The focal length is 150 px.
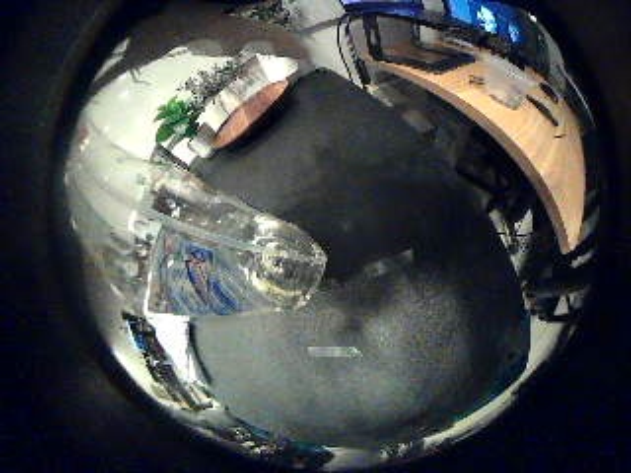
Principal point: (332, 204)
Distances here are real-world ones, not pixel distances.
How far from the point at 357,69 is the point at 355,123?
0.22m

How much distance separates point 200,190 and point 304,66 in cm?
62.6

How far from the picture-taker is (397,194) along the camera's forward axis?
0.14 meters

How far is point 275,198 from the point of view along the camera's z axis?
0.19 m

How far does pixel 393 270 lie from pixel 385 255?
0.57 inches

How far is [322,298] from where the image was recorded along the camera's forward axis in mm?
115

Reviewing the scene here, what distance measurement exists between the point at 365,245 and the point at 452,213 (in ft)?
0.27

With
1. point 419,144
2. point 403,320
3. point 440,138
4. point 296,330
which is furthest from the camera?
point 440,138

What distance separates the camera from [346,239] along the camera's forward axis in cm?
13.3

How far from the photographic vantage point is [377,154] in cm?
16.3

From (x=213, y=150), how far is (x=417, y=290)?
1.851 feet

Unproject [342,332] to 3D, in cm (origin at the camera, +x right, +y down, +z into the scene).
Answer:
(0.5, 11.2, 9.7)

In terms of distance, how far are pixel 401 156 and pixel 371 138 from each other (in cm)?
4.7

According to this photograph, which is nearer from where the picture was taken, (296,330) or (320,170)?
(296,330)

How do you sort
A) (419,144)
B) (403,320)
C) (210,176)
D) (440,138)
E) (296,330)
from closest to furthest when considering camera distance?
1. (403,320)
2. (296,330)
3. (419,144)
4. (210,176)
5. (440,138)

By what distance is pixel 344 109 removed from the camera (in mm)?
227

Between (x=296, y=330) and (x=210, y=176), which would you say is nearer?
(x=296, y=330)

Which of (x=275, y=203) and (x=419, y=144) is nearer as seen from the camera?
(x=419, y=144)

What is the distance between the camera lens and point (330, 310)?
10.9 cm

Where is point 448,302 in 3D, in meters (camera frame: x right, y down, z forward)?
(0.088, 0.081, 0.080)

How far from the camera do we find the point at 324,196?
16.2cm

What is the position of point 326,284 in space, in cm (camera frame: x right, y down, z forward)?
(-0.8, 7.7, 12.0)

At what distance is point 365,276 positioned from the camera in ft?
0.37
